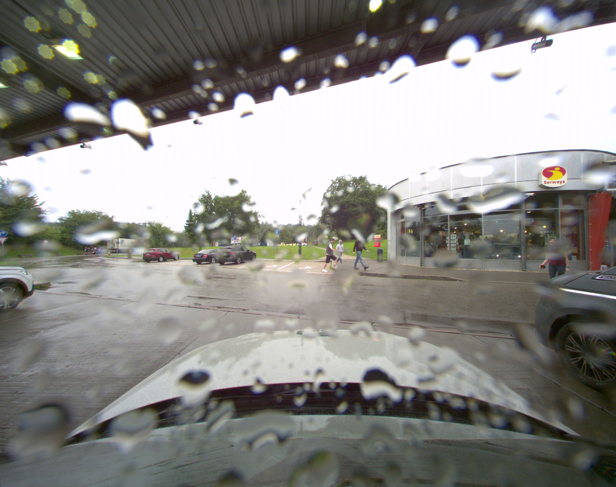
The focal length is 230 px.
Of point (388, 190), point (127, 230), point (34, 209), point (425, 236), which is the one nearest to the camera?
point (425, 236)

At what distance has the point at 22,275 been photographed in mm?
5818

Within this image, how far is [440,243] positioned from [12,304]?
66.6 ft

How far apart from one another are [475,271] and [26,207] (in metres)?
64.4

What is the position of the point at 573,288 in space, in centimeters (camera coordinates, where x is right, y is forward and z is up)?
(290, 256, -50)

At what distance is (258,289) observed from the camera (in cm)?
789

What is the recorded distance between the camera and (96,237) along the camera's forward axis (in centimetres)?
5882

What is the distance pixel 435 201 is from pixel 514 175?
3.45m

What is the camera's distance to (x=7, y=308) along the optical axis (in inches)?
217

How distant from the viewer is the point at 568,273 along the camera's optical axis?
2706 mm

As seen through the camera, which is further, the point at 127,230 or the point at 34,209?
the point at 127,230

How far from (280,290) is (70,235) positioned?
70.2m

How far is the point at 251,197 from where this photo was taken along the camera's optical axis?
5603 centimetres

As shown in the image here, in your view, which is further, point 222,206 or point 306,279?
point 222,206

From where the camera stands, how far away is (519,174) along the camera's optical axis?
10700mm

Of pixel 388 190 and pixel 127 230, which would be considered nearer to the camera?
pixel 388 190

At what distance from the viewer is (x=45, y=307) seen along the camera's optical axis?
5947mm

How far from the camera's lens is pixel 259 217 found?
5524 cm

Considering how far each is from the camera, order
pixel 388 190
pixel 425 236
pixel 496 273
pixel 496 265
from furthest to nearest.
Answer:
pixel 388 190, pixel 425 236, pixel 496 265, pixel 496 273

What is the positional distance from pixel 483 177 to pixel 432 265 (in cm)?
509

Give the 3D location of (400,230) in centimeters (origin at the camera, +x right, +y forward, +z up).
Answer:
(646, 1681, 86)

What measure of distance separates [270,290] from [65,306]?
17.1 feet

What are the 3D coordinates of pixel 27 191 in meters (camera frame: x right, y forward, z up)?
(-51.73, 41.88, 9.11)
